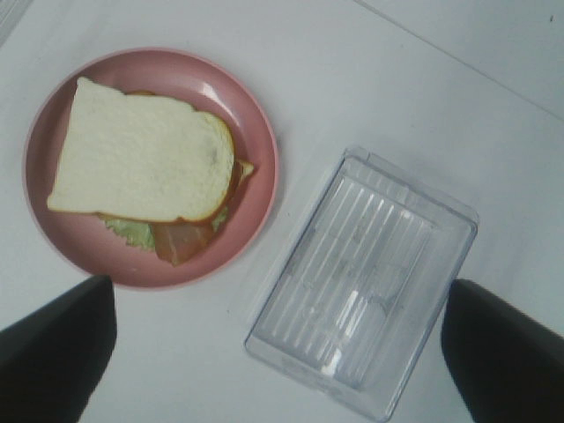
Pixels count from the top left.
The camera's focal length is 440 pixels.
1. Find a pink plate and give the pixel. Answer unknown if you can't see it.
[250, 122]
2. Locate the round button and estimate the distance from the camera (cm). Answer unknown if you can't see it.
unknown
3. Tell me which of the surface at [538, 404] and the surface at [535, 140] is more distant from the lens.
the surface at [535, 140]
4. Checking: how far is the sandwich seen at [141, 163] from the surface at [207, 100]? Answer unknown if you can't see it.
about 9.4cm
